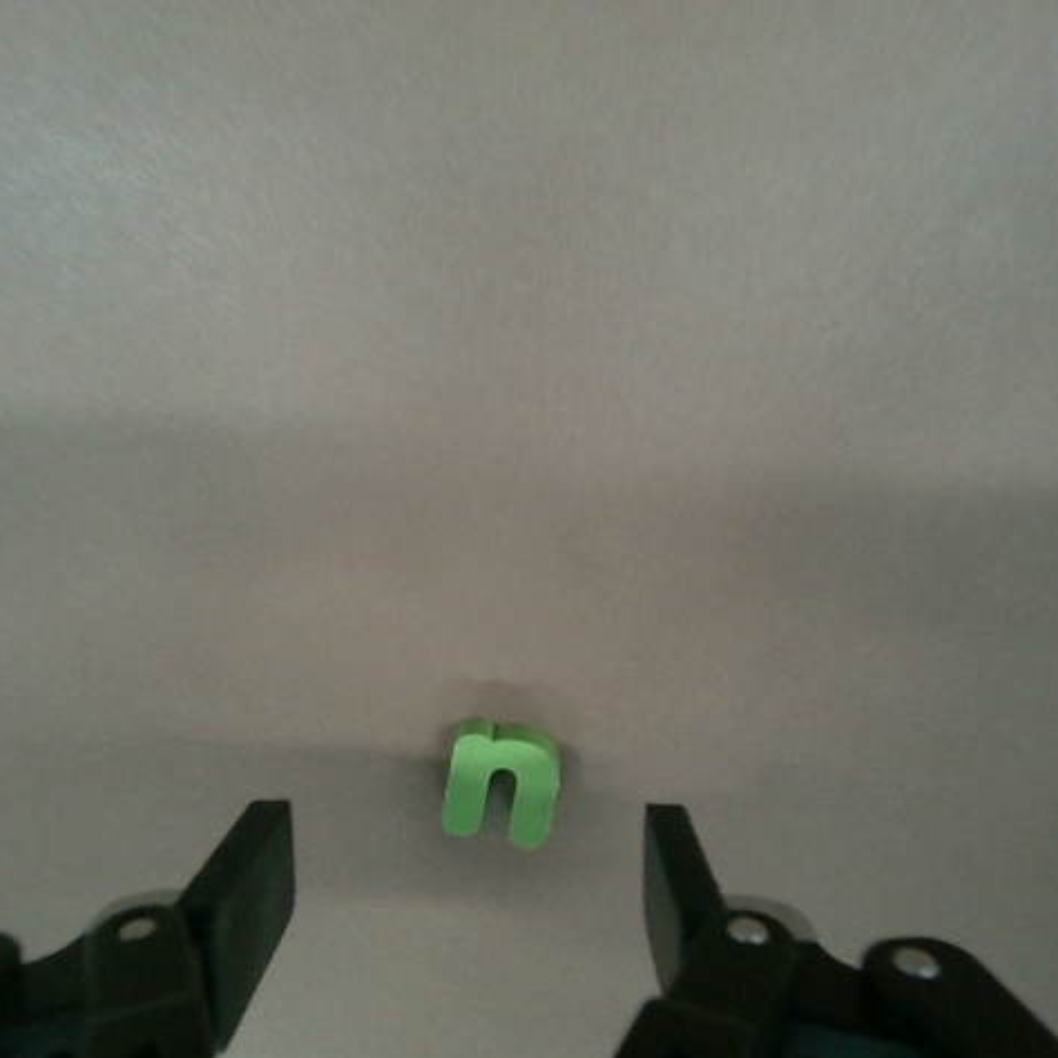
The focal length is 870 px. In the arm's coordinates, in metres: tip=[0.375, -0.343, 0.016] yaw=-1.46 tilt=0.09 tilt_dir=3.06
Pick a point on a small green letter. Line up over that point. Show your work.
Small green letter: at (485, 748)
Going straight down, the gripper lands at: (471, 834)
Gap right in the picture ≈ 0.003 m
Gap up in the picture ≈ 0.019 m
Picture right, in the arm's axes = (cos(yaw), sin(yaw)) = (cos(-1.46), sin(-1.46)) = (0.111, -0.994)
Picture up, in the arm's axes = (-sin(yaw), cos(yaw)) = (0.994, 0.111)
Move = gap right × picture right + gap up × picture up = 0.003 × (0.111, -0.994) + 0.019 × (0.994, 0.111) = (0.019, -0.001) m
Target = tip + move = (0.375, -0.343) + (0.019, -0.001) = (0.394, -0.344) m
Length of the move = √(0.019² + (-0.001)²) = 0.019 m
Already lined up (within 0.02 m)? 0.019 < 0.02, so yes
